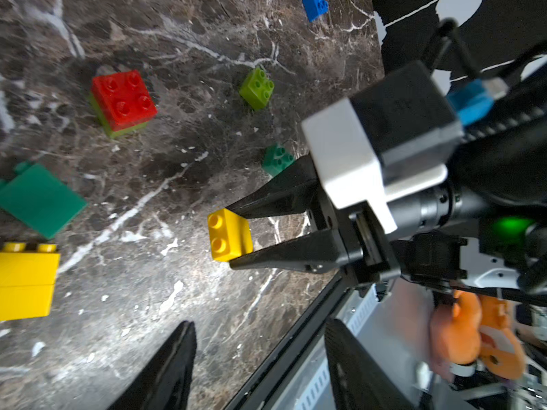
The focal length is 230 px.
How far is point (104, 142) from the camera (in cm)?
19.1
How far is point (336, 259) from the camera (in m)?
0.138
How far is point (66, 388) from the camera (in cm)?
16.9
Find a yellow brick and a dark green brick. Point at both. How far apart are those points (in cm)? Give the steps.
Yellow brick: at (229, 234), depth ~ 15.8 cm
Dark green brick: at (38, 200), depth ~ 15.2 cm
Gap in the image plane ~ 12.8 cm
Depth gap = 15.8 - 15.2 = 0.6 cm
Total distance = sqrt(gap in the image plane**2 + depth gap**2) = sqrt(12.8**2 + 0.6**2) = 12.8 cm
